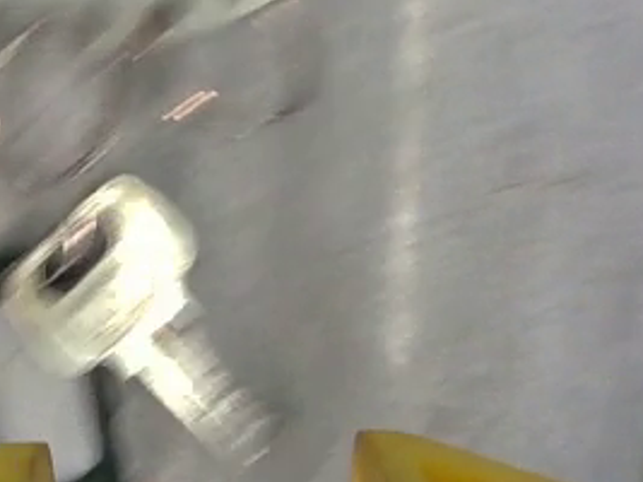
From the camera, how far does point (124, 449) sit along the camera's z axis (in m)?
0.144

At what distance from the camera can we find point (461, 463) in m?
0.088

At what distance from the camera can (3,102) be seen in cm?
12.0

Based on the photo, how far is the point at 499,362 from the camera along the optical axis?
0.561ft

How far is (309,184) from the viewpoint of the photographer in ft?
0.472

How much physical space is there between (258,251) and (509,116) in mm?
47

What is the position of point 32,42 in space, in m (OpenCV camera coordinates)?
(-0.038, -0.026, 0.119)

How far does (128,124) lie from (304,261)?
36 mm

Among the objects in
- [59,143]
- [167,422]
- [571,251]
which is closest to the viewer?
[59,143]

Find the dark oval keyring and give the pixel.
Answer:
(25, 379)

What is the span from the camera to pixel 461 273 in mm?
162

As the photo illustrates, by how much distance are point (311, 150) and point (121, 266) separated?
0.109 ft

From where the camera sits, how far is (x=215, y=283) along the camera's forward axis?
0.142 m

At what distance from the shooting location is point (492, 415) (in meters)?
0.174

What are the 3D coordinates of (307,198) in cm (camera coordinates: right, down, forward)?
(-0.2, -0.7, 14.5)

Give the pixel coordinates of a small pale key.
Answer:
(133, 307)

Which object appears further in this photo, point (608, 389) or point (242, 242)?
point (608, 389)

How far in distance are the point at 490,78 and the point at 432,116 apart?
0.012m

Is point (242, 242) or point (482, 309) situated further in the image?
point (482, 309)
